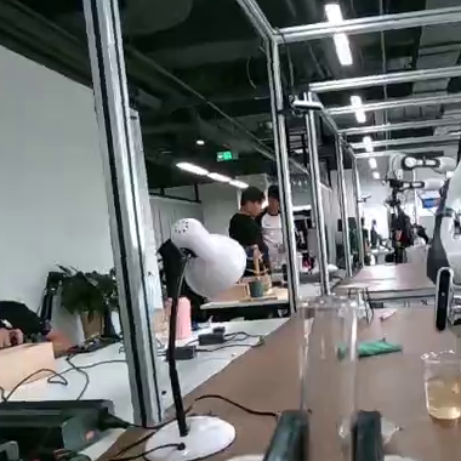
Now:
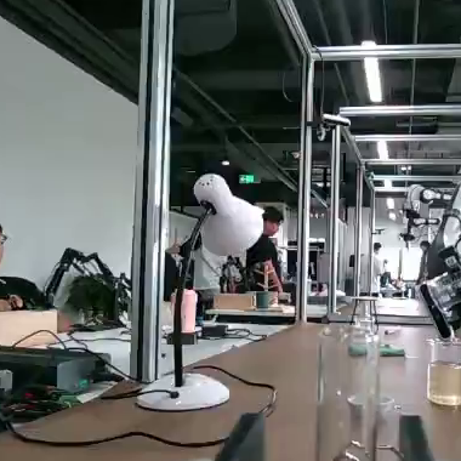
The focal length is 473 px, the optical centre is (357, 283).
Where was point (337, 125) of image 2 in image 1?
[310, 110]
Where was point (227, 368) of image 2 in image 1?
[229, 396]
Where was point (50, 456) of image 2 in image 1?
out of view
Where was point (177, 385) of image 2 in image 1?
[182, 433]
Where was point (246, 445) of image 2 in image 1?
on the gripper
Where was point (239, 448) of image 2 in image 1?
on the gripper
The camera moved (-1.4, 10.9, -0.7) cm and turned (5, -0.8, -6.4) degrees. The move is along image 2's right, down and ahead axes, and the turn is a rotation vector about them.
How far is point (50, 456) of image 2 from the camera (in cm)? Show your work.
Match in image 1: out of view, so can't triangulate
Depth by eye ≈ 49.3 cm
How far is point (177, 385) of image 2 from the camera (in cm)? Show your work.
Match in image 1: (182, 433)
Lens distortion: small
With the camera's turn undone = (182, 433) rotated by (-5, 0.8, 6.4) degrees = (166, 458)
Parallax in y = 458 − 385 = 73 px
Pixels from centre = 458 − 283 = 175 px
Depth = (focal length × move down − pixels from centre × move ahead) ÷ parallax = (473 × 10.9 − 175 × (-0.7)) ÷ 73 = (5155.7 − (-122.5)) ÷ 73 = 5278.2 ÷ 73 = 72.3 cm
